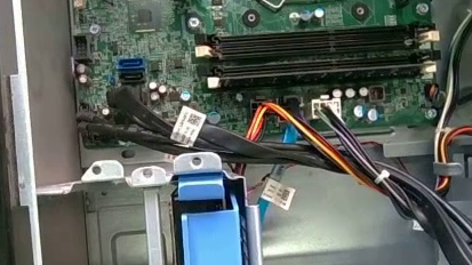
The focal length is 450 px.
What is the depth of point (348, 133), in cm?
26.0
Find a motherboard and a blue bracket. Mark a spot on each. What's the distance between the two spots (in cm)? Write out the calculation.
Motherboard: at (222, 0), depth ≈ 30.2 cm
Blue bracket: at (212, 233), depth ≈ 16.4 cm
Offset across the image ≈ 13.5 cm
Depth offset = 30.2 - 16.4 = 13.8 cm
Total distance = sqrt(offset across the image^2 + depth offset^2) = sqrt(13.5^2 + 13.8^2) = 19.3 cm
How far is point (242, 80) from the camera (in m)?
0.276
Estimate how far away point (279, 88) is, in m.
0.300
